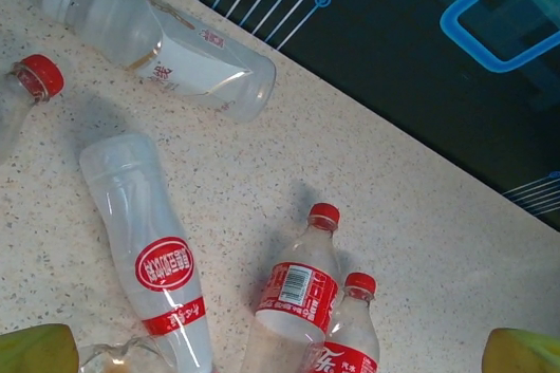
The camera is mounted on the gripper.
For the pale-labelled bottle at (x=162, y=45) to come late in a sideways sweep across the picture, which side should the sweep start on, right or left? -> Right
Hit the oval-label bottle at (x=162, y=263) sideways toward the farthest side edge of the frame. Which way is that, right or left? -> Right
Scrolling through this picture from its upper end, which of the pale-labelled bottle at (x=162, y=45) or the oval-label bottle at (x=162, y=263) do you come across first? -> The pale-labelled bottle
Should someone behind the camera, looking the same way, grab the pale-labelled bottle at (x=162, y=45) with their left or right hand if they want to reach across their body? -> Right
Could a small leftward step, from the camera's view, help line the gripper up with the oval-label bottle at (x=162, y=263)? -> Yes
